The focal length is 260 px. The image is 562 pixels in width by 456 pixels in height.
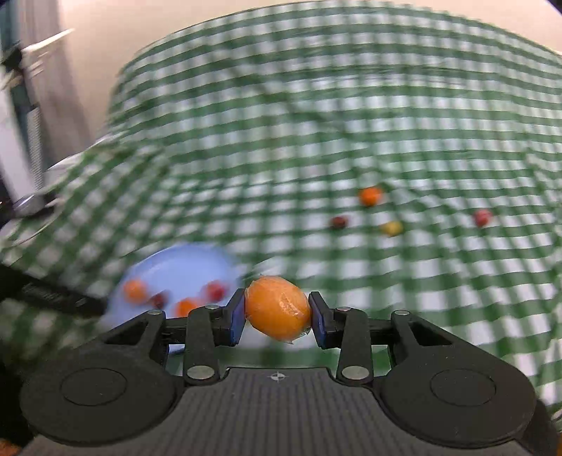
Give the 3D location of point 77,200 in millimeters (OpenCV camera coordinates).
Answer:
(-398, -67, 402)

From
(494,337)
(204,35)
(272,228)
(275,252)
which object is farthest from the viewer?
(204,35)

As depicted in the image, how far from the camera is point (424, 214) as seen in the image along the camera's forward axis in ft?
1.351

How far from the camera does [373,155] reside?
53.9 cm

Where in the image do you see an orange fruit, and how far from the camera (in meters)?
(278,308), 0.119 meters

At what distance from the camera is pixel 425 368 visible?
0.173 feet

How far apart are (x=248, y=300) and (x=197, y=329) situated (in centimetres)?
4.9

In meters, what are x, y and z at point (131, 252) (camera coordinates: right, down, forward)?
(-0.280, 0.034, 0.441)

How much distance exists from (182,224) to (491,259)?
0.561 meters

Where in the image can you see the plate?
(176, 270)

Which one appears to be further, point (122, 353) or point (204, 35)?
point (204, 35)

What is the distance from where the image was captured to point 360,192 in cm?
49.5

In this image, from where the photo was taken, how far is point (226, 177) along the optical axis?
61.8 cm

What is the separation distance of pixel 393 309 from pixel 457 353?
254 millimetres

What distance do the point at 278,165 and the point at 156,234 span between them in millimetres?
308

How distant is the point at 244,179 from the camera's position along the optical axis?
23.67 inches

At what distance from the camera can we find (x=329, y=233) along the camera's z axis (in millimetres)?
420

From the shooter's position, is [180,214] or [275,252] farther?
[180,214]

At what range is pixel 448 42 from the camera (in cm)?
43.3
